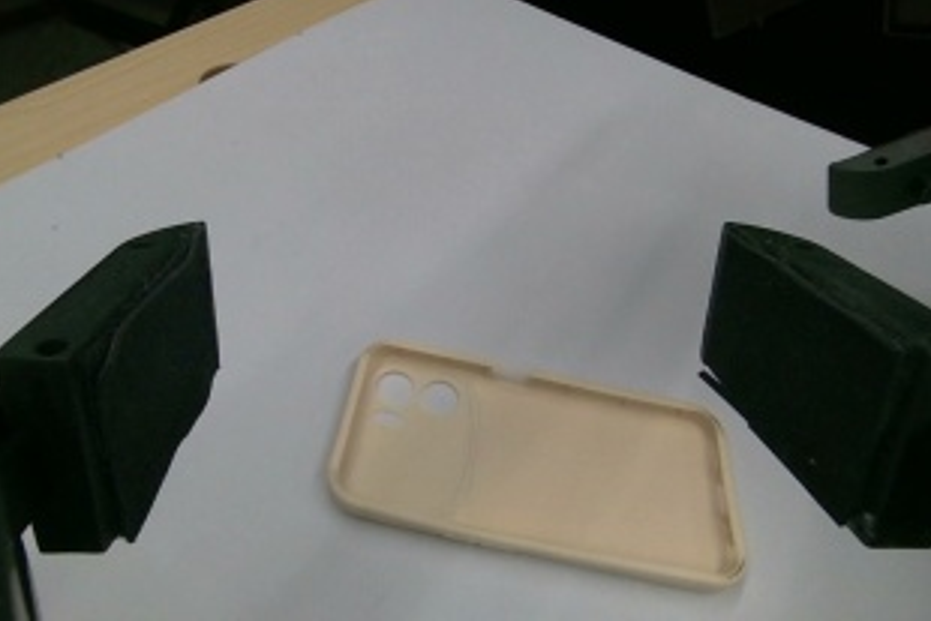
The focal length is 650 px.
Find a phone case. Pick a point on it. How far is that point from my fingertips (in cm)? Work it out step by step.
Where the fingertips would meet: pixel (477, 273), depth ≈ 11.2 cm
Phone case: pixel (563, 469), depth ≈ 28.2 cm
Ahead = object depth - fingertip depth = 28.2 - 11.2 = 17.0 cm
Right of the fingertips ≈ 5.2 cm
Down from the fingertips ≈ 8.8 cm
Distance = √(ahead² + right² + down²) = √(17.0² + 5.2² + 8.8²) = 19.8 cm
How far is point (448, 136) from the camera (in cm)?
43.4
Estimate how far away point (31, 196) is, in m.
0.354
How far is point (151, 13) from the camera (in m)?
0.896
